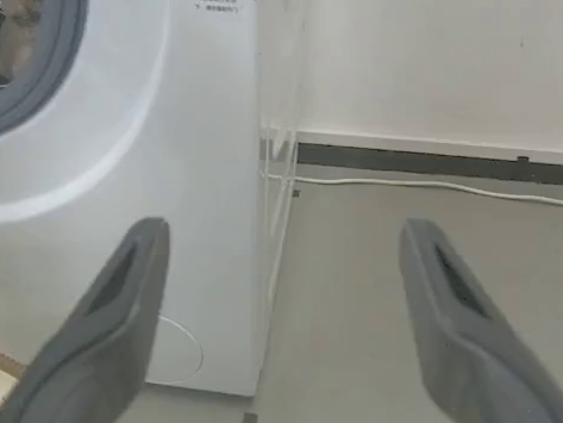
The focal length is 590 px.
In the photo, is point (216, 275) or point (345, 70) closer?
point (216, 275)

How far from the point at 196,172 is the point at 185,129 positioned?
0.04 m

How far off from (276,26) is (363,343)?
43.4 cm

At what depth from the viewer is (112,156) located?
0.49 meters

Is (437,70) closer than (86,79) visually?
No

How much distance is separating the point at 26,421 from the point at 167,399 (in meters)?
0.64

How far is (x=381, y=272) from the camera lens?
0.86 metres

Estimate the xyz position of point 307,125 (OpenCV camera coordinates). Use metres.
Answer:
(0.046, -0.153, 1.039)

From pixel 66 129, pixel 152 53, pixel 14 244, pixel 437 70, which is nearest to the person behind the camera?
pixel 152 53

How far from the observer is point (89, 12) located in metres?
0.43

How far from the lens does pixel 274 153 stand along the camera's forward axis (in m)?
0.55

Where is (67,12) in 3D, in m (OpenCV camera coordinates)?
(-0.161, -0.149, 0.430)

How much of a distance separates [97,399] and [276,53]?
45.6 cm

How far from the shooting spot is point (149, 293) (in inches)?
3.78

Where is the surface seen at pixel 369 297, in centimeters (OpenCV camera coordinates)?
(12.3, 12.1, 82.2)

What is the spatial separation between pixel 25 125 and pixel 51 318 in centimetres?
22.2

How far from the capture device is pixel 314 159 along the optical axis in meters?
1.07

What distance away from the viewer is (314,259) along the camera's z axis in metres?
0.89

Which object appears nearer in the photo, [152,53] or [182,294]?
[152,53]

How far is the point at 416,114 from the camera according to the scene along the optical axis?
3.299 feet

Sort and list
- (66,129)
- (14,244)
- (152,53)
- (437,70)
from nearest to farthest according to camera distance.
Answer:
(152,53) < (66,129) < (14,244) < (437,70)

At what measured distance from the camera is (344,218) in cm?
97.0

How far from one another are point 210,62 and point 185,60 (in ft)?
0.06
